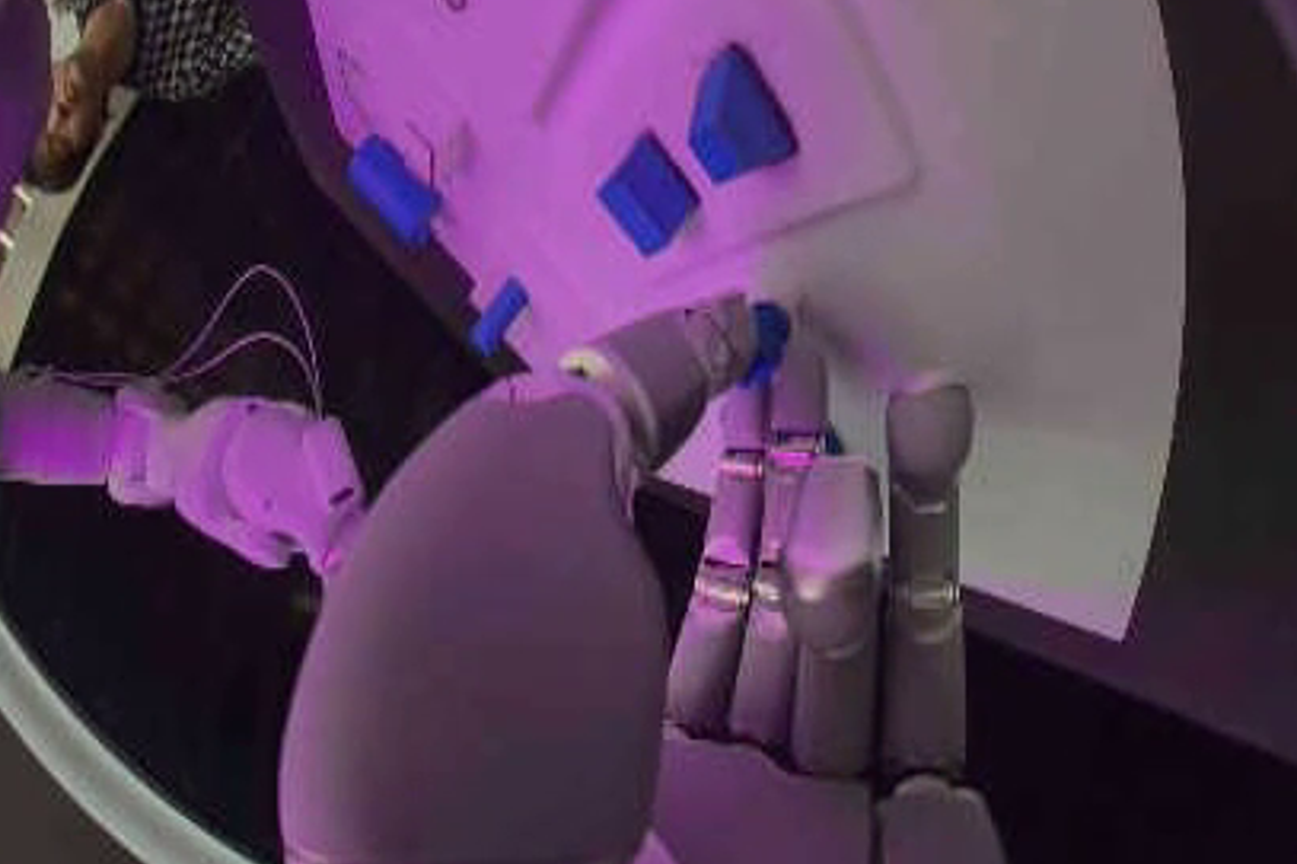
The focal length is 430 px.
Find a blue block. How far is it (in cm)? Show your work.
Pixel: (737, 125)
Opposite edges: (708, 71), (756, 168)
Span in pixels = √((756 − 708)² + (168 − 71)²) = 108 px
True span ≈ 1.9 cm
Distance = focal length × true span / span in pixels = 430 × 1.9 / 108 = 7.6 cm
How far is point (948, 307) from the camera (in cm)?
8.6
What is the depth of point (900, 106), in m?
0.06
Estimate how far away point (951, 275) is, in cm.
7.9
